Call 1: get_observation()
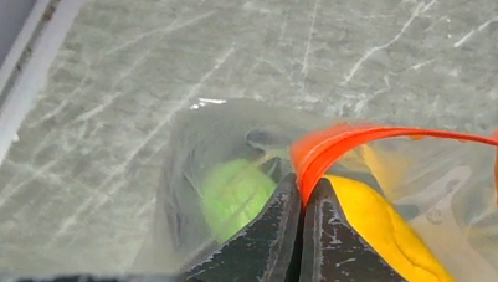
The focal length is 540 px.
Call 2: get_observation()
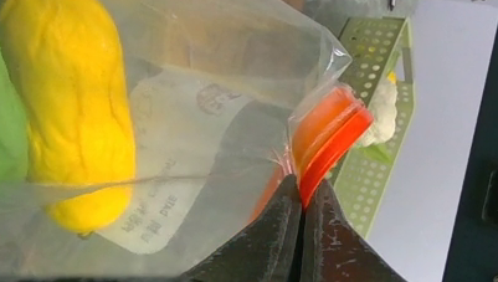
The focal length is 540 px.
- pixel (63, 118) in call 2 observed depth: 23.6 cm.
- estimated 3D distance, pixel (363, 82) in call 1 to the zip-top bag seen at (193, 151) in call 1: 14.2 cm.
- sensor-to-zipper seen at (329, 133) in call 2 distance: 12.9 cm.
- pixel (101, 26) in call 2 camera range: 24.0 cm.
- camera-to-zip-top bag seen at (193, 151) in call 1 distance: 40.8 cm.
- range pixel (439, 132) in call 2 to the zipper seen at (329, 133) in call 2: 86.7 cm.
